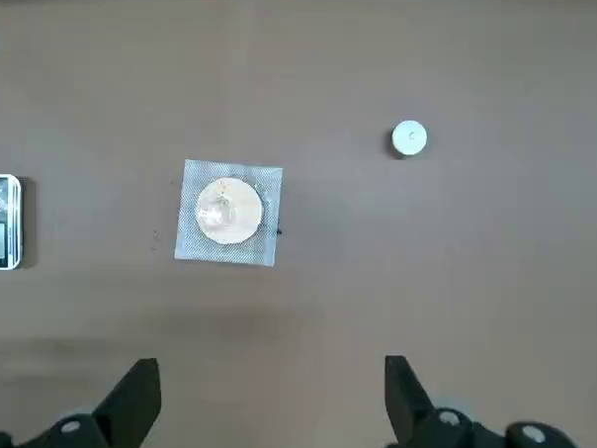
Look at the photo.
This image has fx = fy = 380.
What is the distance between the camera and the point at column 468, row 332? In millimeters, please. 617
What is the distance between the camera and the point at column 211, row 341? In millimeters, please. 615
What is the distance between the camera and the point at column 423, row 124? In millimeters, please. 616
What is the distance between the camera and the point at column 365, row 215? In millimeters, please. 617
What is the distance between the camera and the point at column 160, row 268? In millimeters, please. 614
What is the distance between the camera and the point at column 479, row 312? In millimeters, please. 617
